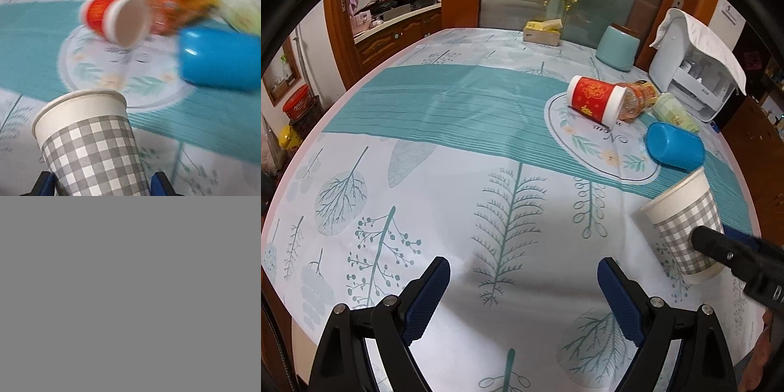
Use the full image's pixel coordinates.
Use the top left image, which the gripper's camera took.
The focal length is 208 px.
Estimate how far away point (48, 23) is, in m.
0.332
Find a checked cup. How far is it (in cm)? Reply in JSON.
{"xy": [95, 166], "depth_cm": 10.4}
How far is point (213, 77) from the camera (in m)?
0.195
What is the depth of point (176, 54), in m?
0.251
